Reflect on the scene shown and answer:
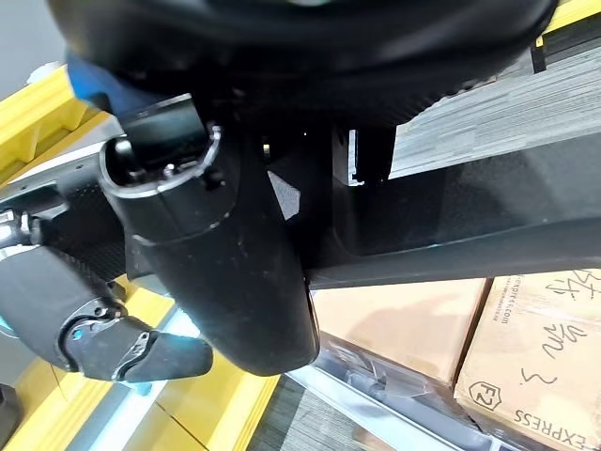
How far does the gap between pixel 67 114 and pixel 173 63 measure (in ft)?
2.123

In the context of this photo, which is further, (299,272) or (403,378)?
(403,378)

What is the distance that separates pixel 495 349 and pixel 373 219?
1.187ft

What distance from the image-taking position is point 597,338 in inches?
10.68

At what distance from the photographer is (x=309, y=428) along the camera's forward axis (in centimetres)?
80.7

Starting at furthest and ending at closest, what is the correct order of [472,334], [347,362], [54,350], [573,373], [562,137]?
[562,137]
[347,362]
[472,334]
[573,373]
[54,350]

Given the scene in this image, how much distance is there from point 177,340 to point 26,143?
1.859 feet

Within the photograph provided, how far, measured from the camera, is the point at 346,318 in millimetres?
506

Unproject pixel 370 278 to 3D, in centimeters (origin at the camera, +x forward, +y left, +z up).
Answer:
(6.6, -1.7, -1.1)

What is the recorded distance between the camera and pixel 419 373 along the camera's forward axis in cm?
38.8

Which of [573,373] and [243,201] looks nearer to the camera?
[243,201]

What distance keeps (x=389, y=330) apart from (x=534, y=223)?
44.0 cm

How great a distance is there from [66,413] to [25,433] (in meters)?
0.085

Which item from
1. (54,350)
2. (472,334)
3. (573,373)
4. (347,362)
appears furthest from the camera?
(347,362)

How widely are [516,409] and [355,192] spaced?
0.344 meters

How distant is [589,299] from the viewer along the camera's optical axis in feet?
0.971

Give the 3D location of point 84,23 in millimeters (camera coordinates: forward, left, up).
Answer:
(43, 33, 32)

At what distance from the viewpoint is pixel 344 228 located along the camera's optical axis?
0.229 feet

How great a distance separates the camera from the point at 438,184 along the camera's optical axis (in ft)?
0.220

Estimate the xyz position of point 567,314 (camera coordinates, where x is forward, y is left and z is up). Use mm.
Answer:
(301, -286, -88)

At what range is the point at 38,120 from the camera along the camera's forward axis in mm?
467

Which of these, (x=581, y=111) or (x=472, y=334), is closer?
(x=472, y=334)

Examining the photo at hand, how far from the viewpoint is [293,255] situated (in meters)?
0.065
